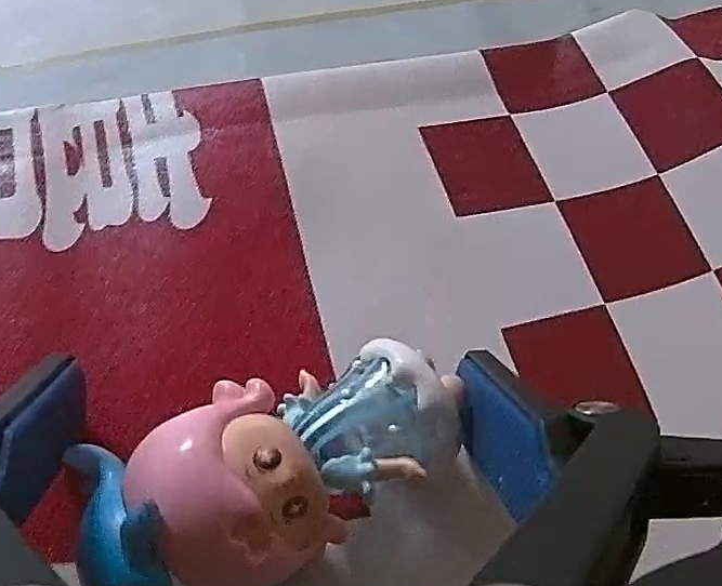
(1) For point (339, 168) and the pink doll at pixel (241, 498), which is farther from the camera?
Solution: Point (339, 168).
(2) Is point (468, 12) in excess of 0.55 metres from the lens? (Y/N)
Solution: N
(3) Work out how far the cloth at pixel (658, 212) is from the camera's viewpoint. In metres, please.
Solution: The cloth at pixel (658, 212) sits about 0.203 metres away.
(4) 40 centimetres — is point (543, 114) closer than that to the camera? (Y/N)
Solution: Y
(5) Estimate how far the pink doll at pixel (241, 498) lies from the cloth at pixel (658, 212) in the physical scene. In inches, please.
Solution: roughly 5.4 inches
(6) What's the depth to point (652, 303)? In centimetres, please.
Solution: Close to 18.8 centimetres.
